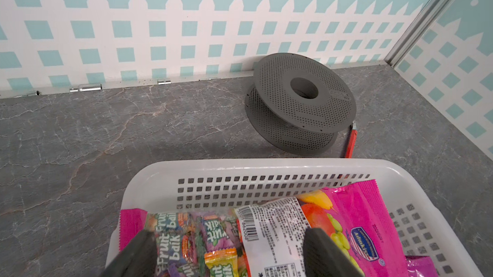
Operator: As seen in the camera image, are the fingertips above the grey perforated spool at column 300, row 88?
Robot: no
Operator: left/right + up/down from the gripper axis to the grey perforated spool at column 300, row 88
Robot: 15 cm right / 8 cm down
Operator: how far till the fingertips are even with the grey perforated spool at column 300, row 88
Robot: 37 cm
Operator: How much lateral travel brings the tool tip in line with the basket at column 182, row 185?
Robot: 5 cm left
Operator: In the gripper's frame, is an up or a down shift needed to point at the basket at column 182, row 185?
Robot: down
